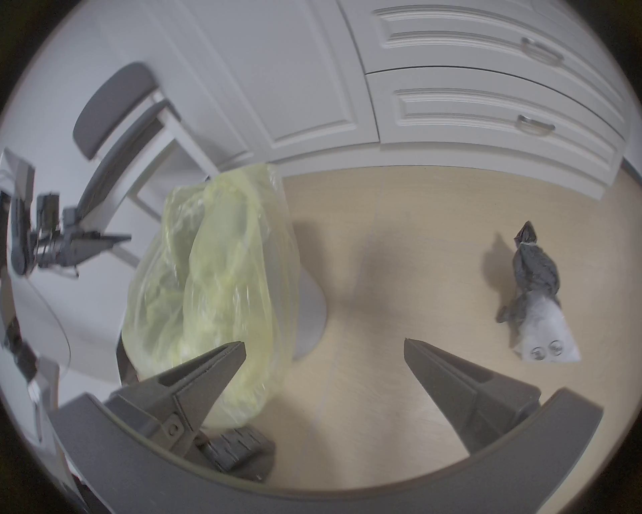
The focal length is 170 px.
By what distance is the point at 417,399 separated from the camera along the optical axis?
0.621ft

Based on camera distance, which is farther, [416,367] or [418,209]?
[418,209]

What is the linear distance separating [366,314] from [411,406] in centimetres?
16.6

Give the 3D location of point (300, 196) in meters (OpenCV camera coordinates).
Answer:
(-0.068, -0.199, 0.543)

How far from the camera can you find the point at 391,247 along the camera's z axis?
0.34 meters

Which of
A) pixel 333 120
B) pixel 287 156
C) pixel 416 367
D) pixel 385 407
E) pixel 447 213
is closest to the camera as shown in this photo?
pixel 416 367

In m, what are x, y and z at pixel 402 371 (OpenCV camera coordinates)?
(0.124, 0.173, 0.220)

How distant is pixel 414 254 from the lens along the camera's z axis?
309 mm

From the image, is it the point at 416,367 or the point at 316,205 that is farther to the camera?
the point at 316,205

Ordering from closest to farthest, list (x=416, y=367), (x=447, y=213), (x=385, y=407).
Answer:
(x=416, y=367) → (x=385, y=407) → (x=447, y=213)

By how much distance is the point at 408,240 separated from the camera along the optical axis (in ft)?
1.08

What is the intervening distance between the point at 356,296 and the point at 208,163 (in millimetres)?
455

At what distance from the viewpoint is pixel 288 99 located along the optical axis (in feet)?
1.18

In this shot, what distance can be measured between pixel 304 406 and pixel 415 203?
18.48 inches

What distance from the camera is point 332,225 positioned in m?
0.42

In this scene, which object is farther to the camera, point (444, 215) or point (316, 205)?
point (316, 205)

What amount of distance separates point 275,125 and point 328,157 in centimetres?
19.7

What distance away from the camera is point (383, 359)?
24.2cm

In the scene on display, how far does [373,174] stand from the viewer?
0.47 meters

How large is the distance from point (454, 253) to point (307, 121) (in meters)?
0.49

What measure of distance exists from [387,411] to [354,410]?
2.01 inches

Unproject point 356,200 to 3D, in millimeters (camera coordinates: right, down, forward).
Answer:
(93, -151, 440)

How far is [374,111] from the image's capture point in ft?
1.08
